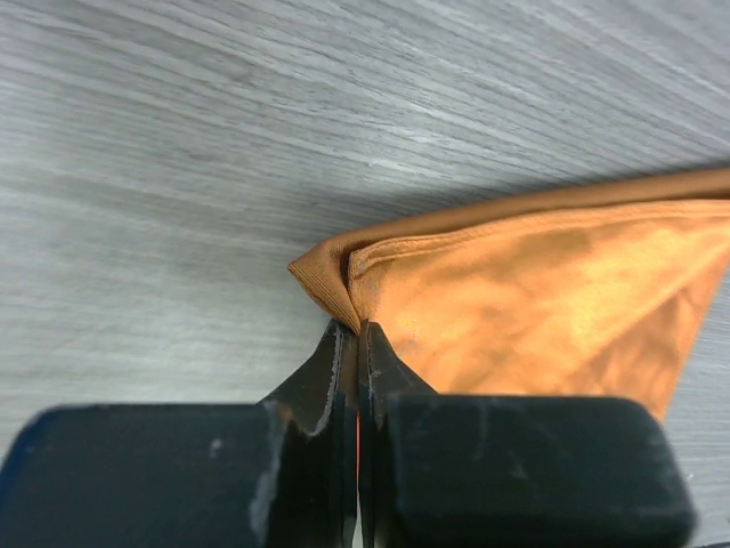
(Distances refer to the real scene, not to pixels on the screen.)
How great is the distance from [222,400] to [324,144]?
10.7 cm

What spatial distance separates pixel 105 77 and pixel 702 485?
48.3 cm

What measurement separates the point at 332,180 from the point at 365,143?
1.7 cm

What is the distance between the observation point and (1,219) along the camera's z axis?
0.127 meters

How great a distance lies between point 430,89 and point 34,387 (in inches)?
6.63

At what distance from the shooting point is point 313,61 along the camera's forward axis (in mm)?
135

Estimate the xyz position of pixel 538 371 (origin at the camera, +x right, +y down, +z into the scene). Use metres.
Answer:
(0.088, 0.049, 0.229)

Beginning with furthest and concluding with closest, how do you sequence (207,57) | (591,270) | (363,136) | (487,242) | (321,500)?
1. (591,270)
2. (487,242)
3. (363,136)
4. (207,57)
5. (321,500)

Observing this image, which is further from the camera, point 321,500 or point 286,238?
point 286,238

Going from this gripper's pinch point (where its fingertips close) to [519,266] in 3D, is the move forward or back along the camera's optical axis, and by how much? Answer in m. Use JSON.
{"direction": "forward", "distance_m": 0.043}

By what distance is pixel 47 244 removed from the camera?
133mm

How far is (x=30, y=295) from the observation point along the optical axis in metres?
0.138

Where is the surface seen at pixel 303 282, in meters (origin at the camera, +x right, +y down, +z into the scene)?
(-0.023, 0.002, 0.163)

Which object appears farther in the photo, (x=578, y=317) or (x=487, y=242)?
(x=578, y=317)

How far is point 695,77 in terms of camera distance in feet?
0.602

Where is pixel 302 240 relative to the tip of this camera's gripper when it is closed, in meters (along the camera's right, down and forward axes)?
(-0.019, -0.031, 0.010)

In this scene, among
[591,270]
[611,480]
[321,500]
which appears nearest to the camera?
[611,480]

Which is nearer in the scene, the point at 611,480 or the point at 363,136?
the point at 611,480

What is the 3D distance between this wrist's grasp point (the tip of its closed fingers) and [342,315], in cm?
0.8

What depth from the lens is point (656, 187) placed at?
0.655ft

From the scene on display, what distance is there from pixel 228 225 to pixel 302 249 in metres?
0.027

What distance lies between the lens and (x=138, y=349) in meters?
0.157

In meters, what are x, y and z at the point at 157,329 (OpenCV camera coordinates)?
(-0.073, 0.019, 0.156)

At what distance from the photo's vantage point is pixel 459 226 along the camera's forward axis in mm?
175

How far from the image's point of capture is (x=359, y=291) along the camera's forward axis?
0.170 meters

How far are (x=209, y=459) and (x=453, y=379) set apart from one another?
0.621 feet

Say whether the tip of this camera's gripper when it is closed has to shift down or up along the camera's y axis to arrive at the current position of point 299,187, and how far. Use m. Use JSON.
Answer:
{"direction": "up", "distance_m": 0.048}
